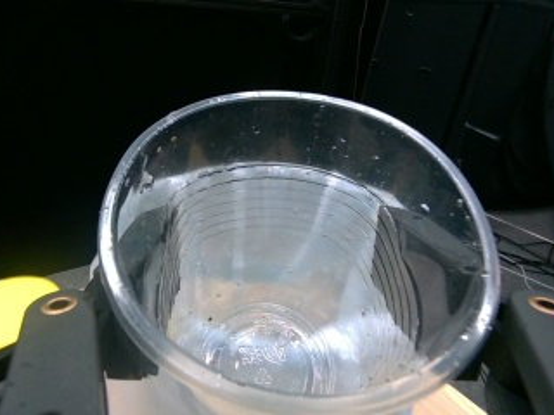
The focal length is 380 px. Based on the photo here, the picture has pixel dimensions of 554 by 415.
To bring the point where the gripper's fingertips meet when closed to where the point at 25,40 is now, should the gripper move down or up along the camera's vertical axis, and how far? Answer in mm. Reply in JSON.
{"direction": "up", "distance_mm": 397}

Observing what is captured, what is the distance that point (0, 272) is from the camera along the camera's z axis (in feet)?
3.326

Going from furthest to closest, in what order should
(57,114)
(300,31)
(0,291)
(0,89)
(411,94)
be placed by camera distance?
(411,94)
(300,31)
(57,114)
(0,89)
(0,291)

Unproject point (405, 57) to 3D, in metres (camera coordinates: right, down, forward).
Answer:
(0.493, -0.577, 1.492)

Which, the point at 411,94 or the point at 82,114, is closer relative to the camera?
the point at 82,114

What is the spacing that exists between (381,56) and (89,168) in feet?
3.857

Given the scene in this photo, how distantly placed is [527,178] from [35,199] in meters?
2.206

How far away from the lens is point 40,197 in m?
0.998

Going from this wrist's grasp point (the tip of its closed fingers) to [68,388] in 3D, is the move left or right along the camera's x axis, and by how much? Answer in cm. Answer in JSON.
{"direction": "left", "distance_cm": 2.7}

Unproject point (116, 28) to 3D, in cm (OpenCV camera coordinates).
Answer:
(-42.0, -47.1, 94.9)

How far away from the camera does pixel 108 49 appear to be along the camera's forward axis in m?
0.955

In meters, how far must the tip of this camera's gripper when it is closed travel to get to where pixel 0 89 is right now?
1.009

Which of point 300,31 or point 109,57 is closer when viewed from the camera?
point 109,57

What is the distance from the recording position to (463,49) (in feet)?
4.579

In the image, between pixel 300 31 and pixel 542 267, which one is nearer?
pixel 300 31

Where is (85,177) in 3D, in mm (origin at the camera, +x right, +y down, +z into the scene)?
(-561, -89, 1057)

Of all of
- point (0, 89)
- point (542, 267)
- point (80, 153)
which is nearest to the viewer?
point (0, 89)

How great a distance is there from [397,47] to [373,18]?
154 millimetres

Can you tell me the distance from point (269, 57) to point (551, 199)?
1658mm

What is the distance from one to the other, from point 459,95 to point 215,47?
0.920m

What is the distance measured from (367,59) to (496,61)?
457 mm

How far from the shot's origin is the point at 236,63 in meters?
1.260

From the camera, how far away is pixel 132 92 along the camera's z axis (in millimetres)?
1049

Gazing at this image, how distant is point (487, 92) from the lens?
151.7cm

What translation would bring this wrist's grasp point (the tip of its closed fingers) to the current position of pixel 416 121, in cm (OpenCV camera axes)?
(55.8, -35.1, 145.3)

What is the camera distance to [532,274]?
194.1cm

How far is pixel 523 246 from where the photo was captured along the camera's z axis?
2.159 m
